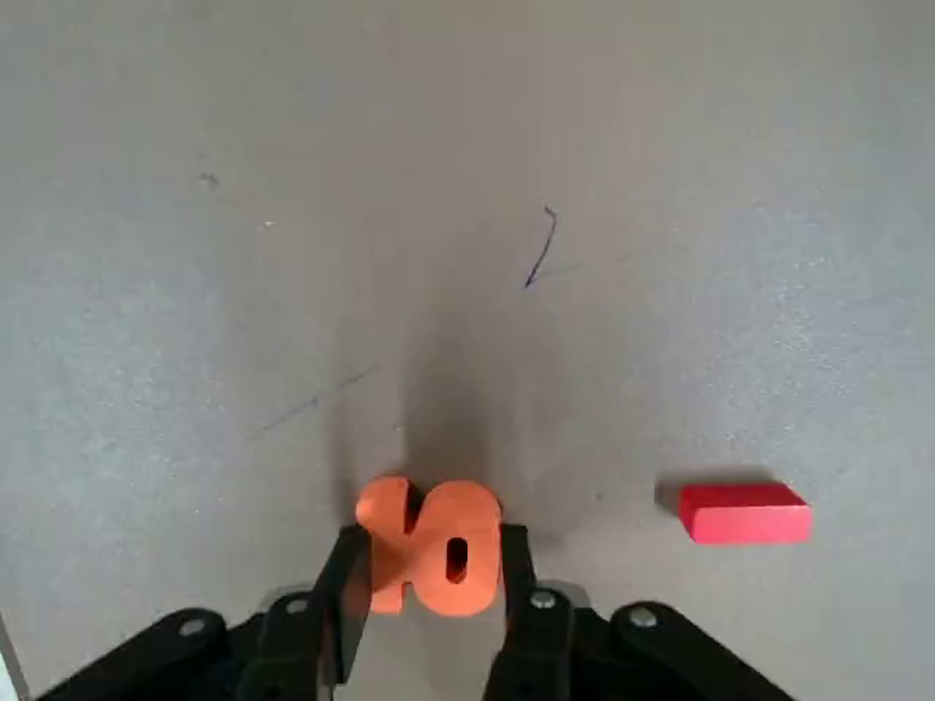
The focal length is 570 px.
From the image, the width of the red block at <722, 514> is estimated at 1.6 centimetres.
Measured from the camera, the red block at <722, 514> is 15.4 centimetres away.
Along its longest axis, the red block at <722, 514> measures 3.4 centimetres.
